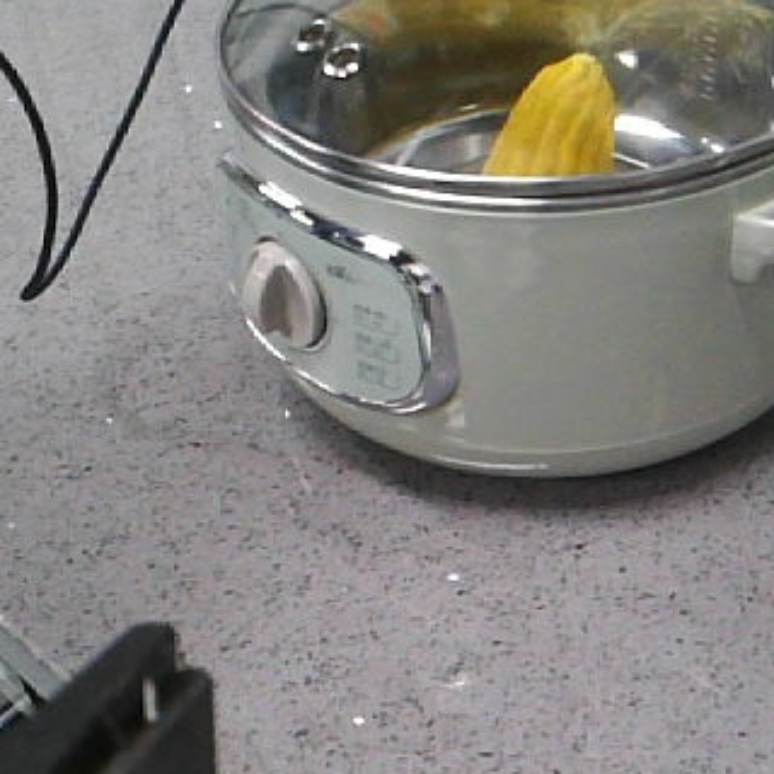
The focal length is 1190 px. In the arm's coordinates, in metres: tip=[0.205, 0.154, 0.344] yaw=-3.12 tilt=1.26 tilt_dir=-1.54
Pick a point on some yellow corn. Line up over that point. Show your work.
Yellow corn: pixel (555, 117)
Going straight down, the gripper lands: below the picture
Gap right in the picture ≈ 0.022 m
Gap up in the picture ≈ 0.363 m
Picture right, in the arm's axes = (cos(yaw), sin(yaw)) = (cos(-3.12), sin(-3.12)) = (-1.000, -0.022)
Picture up, in the arm's axes = (-sin(yaw), cos(yaw)) = (0.022, -1.000)
Move = gap right × picture right + gap up × picture up = 0.022 × (-1.000, -0.022) + 0.363 × (0.022, -1.000) = (-0.014, -0.363) m
New position = tip + move = (0.205, 0.154) + (-0.014, -0.363) = (0.191, -0.209) m
Length of the move = √((-0.014)² + (-0.363)²) = 0.363 m
Lined up before moving (within 0.02 m)? 0.363 ≥ 0.02, so no
